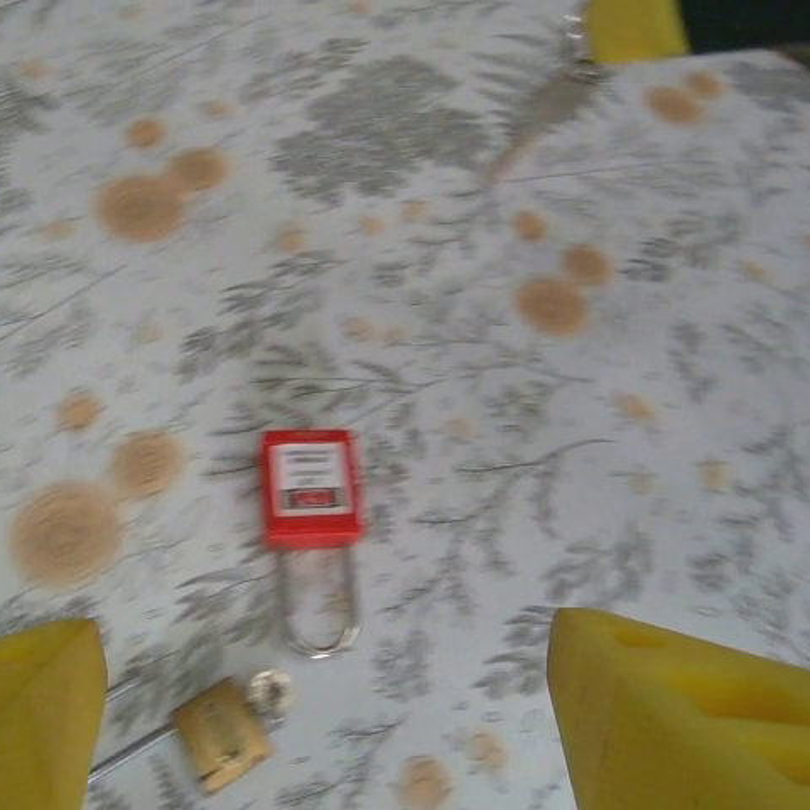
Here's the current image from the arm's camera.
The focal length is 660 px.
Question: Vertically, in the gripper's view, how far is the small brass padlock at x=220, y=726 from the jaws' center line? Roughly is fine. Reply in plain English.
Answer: Looks like 12 cm down.

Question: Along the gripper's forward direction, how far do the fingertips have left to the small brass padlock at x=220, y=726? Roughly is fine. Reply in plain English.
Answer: Approx. 8 cm.

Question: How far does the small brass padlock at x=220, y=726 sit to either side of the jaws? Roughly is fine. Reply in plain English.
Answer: It comes to 3 cm to the left.

